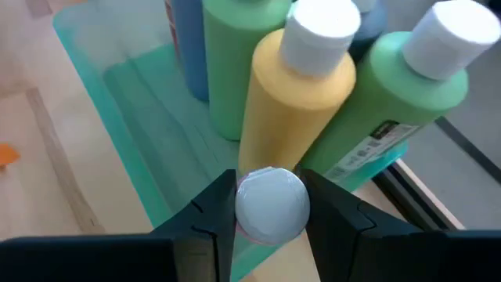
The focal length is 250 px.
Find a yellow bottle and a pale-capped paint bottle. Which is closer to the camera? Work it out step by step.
Yellow bottle: at (297, 87), depth ≈ 11.1 cm
Pale-capped paint bottle: at (271, 204), depth ≈ 8.9 cm
Compare the depths: 8.9 < 11.1
Answer: pale-capped paint bottle
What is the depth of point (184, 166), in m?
0.229
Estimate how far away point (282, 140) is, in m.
0.141
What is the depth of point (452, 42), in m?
0.097
